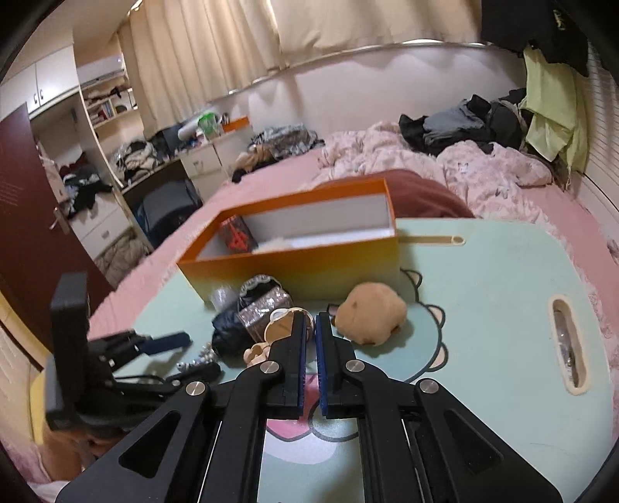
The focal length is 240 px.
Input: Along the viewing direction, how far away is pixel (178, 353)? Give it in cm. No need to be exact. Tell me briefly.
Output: Along the camera's viewing axis, pixel (178, 353) is 22 cm out.
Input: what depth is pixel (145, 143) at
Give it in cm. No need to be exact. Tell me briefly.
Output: Pixel (145, 143) lies at roughly 159 cm from the camera.
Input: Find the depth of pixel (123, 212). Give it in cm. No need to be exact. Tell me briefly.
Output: The distance from the camera to pixel (123, 212) is 148 cm.
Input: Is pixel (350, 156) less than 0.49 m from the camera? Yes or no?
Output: No
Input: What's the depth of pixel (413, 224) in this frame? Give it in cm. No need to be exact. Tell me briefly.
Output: In this image, the depth of pixel (413, 224) is roughly 29 cm.
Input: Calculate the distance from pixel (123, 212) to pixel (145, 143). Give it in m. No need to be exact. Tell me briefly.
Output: Measured in 3D, the distance from pixel (123, 212) to pixel (145, 143) is 0.67 m.
